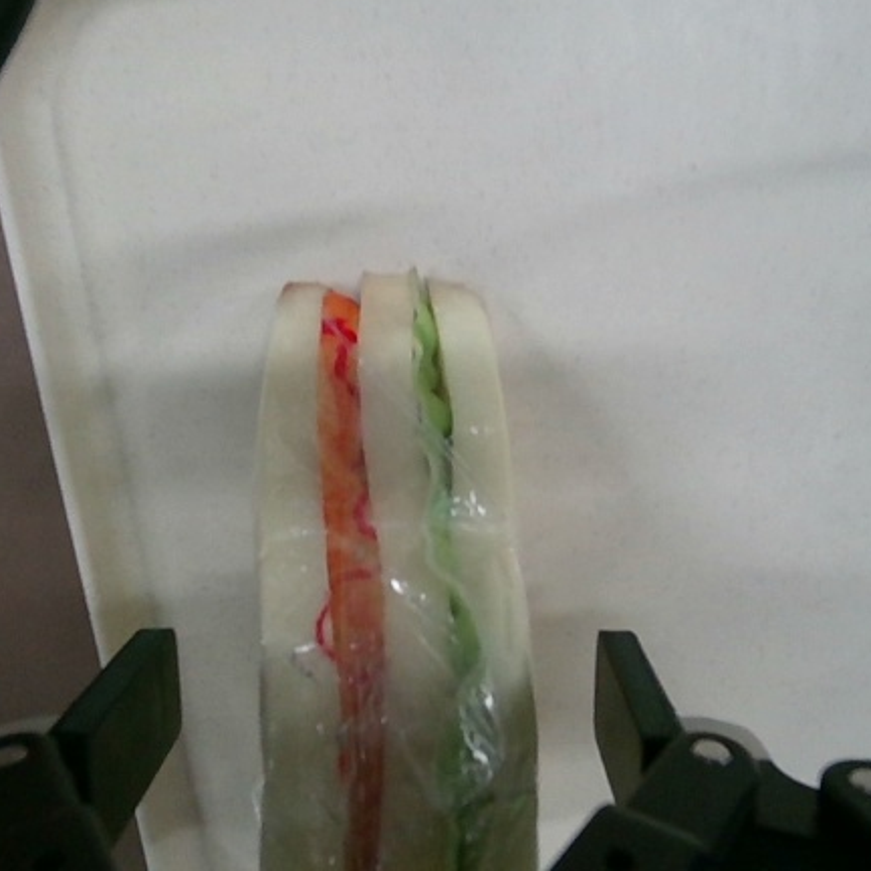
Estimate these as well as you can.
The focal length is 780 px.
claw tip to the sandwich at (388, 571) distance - 1.2 in.
